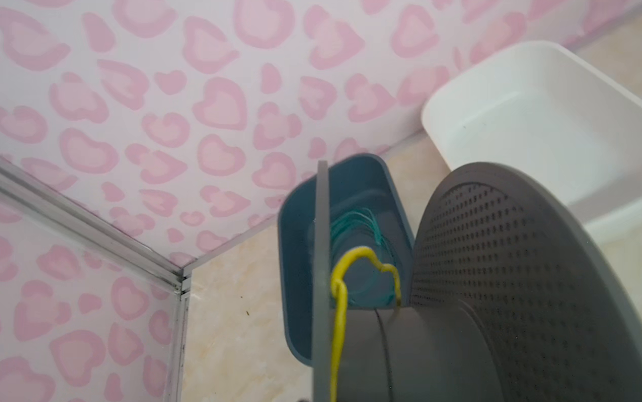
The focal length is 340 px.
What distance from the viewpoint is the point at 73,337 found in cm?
46.9

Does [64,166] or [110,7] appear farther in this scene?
[64,166]

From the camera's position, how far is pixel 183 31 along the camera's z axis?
1.332 ft

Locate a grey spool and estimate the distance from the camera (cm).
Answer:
[529,317], 9.5 cm

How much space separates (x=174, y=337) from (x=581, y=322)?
665 mm

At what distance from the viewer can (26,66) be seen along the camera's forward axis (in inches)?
15.77

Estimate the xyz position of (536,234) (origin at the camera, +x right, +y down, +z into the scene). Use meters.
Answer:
(0.061, 0.009, 0.096)

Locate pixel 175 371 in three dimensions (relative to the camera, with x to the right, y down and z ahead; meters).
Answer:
(-0.242, 0.265, 0.547)

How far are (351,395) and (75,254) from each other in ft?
1.906

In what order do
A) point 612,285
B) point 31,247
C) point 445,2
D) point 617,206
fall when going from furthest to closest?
point 31,247, point 445,2, point 617,206, point 612,285

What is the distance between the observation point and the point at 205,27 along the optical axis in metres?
0.408

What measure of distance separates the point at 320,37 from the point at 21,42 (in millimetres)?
335

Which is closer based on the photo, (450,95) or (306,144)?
(450,95)

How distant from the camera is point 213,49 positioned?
1.394 ft

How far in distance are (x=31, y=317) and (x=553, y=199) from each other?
1.899 ft

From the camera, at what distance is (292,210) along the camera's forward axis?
488 millimetres

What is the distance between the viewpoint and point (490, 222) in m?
0.119

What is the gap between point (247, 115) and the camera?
0.485 m
